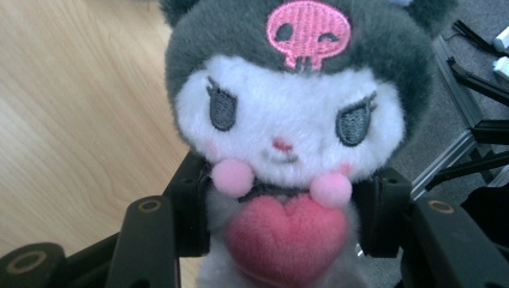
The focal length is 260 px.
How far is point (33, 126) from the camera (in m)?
0.27
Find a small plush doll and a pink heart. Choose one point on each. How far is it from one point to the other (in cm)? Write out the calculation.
Small plush doll: at (299, 75), depth ≈ 6.3 cm
Pink heart: at (285, 239), depth ≈ 6.7 cm
Offset in the image plane ≈ 4.2 cm
Depth offset = 6.7 − 6.3 = 0.4 cm
Straight-line distance = √(offset in the image plane² + depth offset²) = √(4.2² + 0.4²) = 4.2 cm
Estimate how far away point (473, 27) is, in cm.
116.8
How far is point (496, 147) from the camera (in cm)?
120.6
